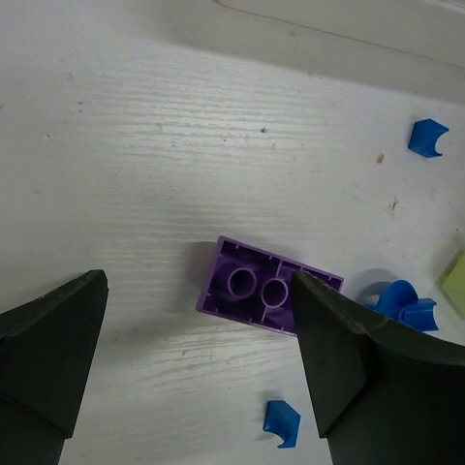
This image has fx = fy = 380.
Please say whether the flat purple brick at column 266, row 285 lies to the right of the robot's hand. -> Yep
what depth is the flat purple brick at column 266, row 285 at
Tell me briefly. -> I'd estimate 16.1 cm.
